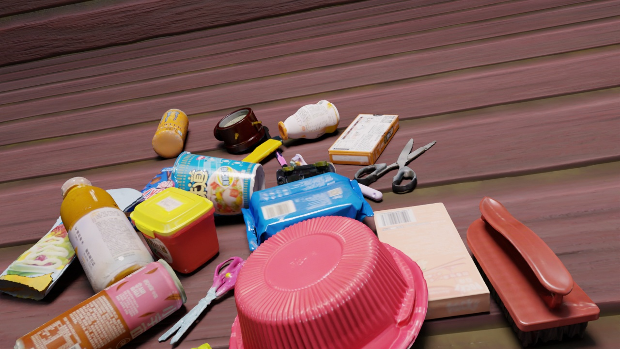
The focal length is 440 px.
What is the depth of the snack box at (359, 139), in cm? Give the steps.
Edges: (330, 160), (397, 115)
Real span parallel to the image plane ≈ 13.8 cm
Span in pixels = sqrt((397 - 330)^2 + (160 - 115)^2) = 81 px
Distance from the camera = focal length * real span / span in pixels = 440 * 13.8 / 81 = 75.0 cm
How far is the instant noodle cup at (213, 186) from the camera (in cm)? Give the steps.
Edges: (172, 171), (265, 187)
Real span parallel to the image plane ≈ 13.2 cm
Span in pixels = sqrt((265 - 172)^2 + (187 - 171)^2) = 94 px
Distance from the camera = focal length * real span / span in pixels = 440 * 13.2 / 94 = 61.8 cm
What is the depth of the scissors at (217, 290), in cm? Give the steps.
Edges: (240, 258), (171, 344)
Real span parallel to the image plane ≈ 12.0 cm
Span in pixels = sqrt((240 - 171)^2 + (344 - 258)^2) = 110 px
Distance from the camera = focal length * real span / span in pixels = 440 * 12.0 / 110 = 48.0 cm
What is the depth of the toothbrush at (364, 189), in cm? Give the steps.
Edges: (291, 158), (382, 196)
Real span parallel to the image plane ≈ 14.6 cm
Span in pixels = sqrt((382 - 291)^2 + (196 - 158)^2) = 99 px
Distance from the camera = focal length * real span / span in pixels = 440 * 14.6 / 99 = 64.9 cm
